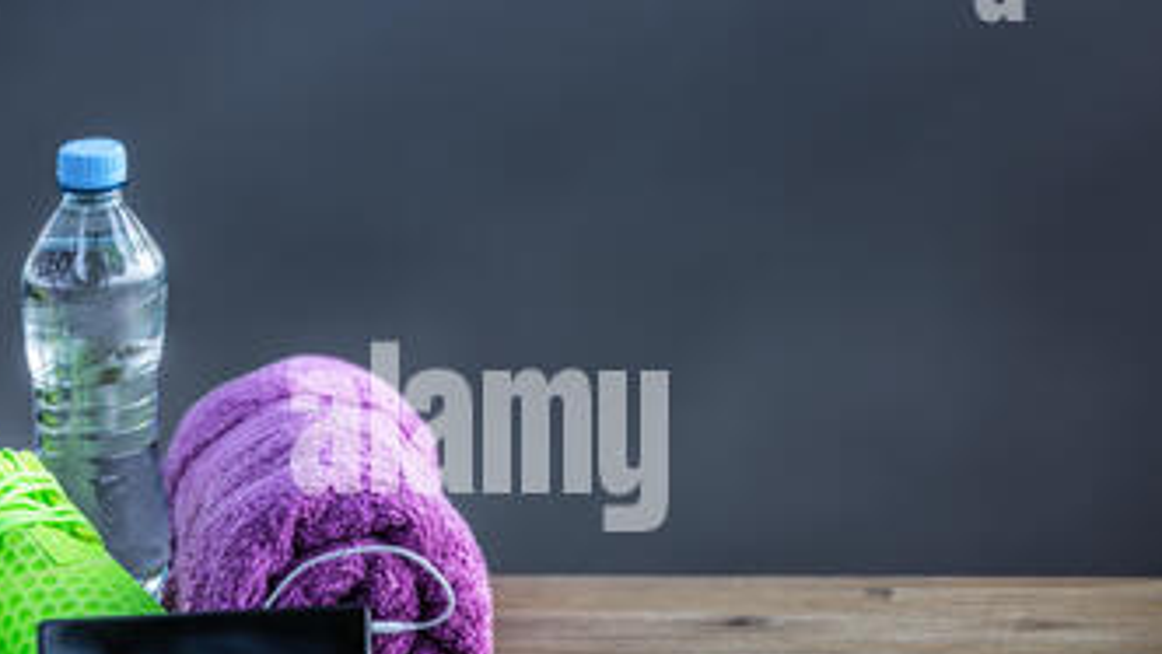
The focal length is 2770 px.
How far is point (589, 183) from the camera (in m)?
1.70
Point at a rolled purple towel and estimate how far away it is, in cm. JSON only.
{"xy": [320, 501], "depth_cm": 120.8}
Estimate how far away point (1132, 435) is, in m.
1.77
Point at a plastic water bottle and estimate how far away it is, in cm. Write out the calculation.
Position in the image: (99, 354)
Edges: (78, 141), (138, 578)
Apparent span = √((138 − 78)² + (578 − 141)²) = 441 px
True span ≈ 22.5 cm
Distance = focal length × true span / apparent span = 2770 × 22.5 / 441 = 141.3 cm
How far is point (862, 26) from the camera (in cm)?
166.0
